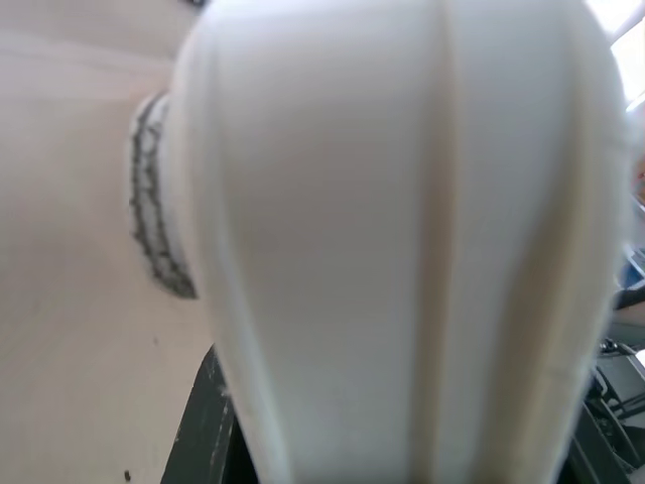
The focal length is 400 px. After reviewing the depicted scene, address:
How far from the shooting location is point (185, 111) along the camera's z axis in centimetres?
5.5

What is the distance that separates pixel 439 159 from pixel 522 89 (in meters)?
0.01

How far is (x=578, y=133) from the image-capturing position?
53mm

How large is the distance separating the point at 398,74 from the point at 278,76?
1.6 centimetres

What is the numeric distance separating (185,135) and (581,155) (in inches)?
2.12

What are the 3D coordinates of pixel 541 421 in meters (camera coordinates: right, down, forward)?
(0.035, 0.029, 0.063)

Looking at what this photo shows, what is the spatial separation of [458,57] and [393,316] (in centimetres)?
3.5

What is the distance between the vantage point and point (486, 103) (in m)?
0.05

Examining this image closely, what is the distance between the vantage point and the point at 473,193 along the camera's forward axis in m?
0.05

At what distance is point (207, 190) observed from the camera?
0.05 metres

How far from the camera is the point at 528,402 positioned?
0.202ft

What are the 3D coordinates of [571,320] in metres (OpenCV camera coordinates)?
(0.037, 0.011, 0.058)

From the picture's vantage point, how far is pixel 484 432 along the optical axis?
64 millimetres

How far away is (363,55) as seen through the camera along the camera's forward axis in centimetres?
5.1

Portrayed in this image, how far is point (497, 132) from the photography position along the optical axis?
5.0 cm

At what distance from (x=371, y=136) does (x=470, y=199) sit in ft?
0.05

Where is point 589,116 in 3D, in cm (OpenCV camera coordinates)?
(3.6, -1.7, 5.2)
